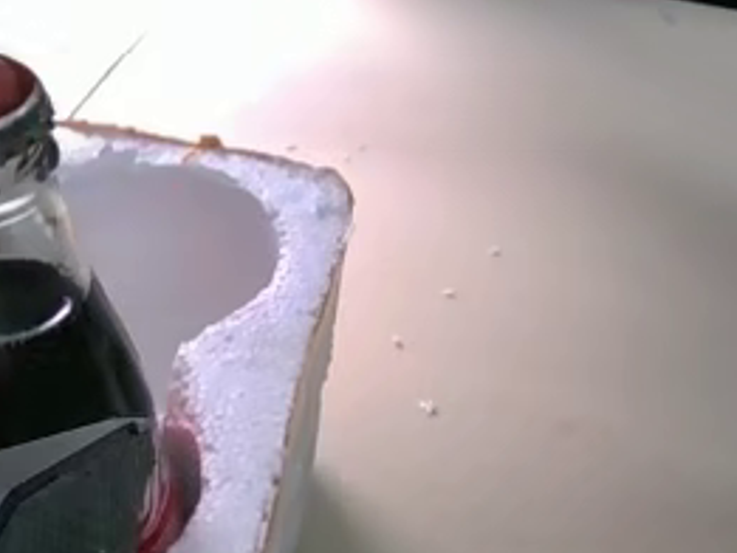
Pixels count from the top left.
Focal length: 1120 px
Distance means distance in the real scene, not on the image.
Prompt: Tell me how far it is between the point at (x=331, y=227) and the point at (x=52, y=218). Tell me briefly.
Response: Roughly 10.5 cm in a straight line.

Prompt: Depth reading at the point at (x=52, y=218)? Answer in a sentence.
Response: It's about 18.1 cm away.

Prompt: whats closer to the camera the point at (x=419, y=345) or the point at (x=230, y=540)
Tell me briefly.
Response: Looks like the point at (x=230, y=540).

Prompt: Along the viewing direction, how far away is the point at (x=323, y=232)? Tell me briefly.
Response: 27.6 cm or so.

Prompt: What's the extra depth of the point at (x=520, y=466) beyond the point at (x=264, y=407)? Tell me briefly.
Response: Estimated 12.5 cm.

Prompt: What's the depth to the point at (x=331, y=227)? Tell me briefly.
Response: Close to 27.8 cm.

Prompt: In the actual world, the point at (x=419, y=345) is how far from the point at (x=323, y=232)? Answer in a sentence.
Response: It's about 13.2 cm.

